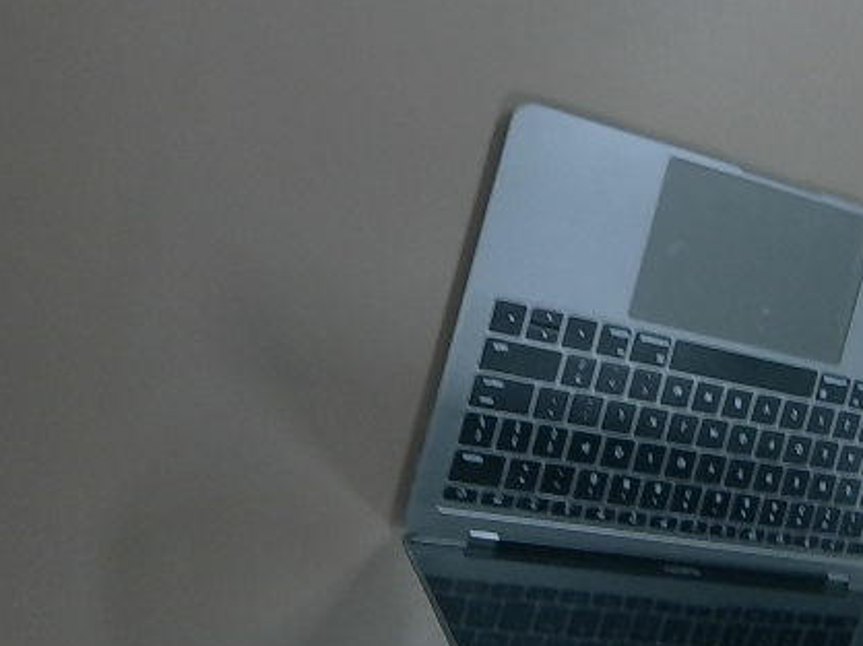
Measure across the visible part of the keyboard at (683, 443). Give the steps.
Real span: about 10.1 cm
Endpoints: (664, 533), (705, 346)
Span in the image = sqrt((705 - 664)^2 + (533 - 346)^2) = 191 px
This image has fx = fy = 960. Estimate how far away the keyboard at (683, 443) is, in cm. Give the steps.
Depth = focal length * real span / span in the image = 960 * 10.1 / 191 = 50.8 cm
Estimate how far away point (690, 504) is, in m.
0.507
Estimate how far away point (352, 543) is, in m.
0.450
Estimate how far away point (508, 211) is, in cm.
45.0
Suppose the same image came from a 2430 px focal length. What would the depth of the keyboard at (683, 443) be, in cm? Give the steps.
Depth = focal length * real span / span in the image = 2430 * 10.1 / 191 = 128.5 cm
